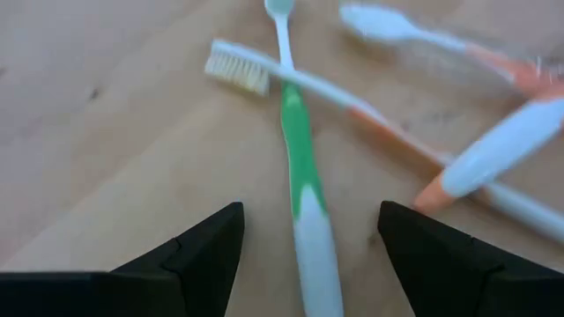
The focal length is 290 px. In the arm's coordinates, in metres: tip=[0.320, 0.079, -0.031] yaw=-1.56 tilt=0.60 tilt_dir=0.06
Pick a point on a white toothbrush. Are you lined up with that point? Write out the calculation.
White toothbrush: at (233, 55)
Where the gripper would land, going straight down: (310, 210)
Gap right in the image ≈ -0.028 m
Gap up in the image ≈ 0.055 m
Image right, in the arm's axes = (cos(yaw), sin(yaw)) = (cos(-1.56), sin(-1.56)) = (0.011, -1.000)
Image up, in the arm's axes = (-sin(yaw), cos(yaw)) = (1.000, 0.011)
Move = gap right * image right + gap up * image up = -0.028 * (0.011, -1.000) + 0.055 * (1.000, 0.011) = (0.055, 0.029) m
Goal = tip + move = (0.320, 0.079) + (0.055, 0.029) = (0.375, 0.108) m
Distance to move = sqrt(0.055^2 + 0.029^2) = 0.062 m
Lined up (within 0.02 m)? 0.062 >= 0.02, so no
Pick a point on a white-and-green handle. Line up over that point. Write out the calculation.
White-and-green handle: at (315, 255)
Where the gripper would land, going straight down: (310, 210)
Gap right in the image ≈ 0.000 m
Gap up in the image ≈ -0.015 m
Image right, in the arm's axes = (cos(yaw), sin(yaw)) = (cos(-1.56), sin(-1.56)) = (0.011, -1.000)
Image up, in the arm's axes = (-sin(yaw), cos(yaw)) = (1.000, 0.011)
Move = gap right * image right + gap up * image up = 0.000 * (0.011, -1.000) + (-0.015) * (1.000, 0.011) = (-0.015, 0.000) m
Goal = tip + move = (0.320, 0.079) + (-0.015, 0.000) = (0.305, 0.079) m
Distance to move = sqrt((-0.015)^2 + 0.000^2) = 0.015 m
Lined up before moving (within 0.02 m)? 0.015 < 0.02, so yes
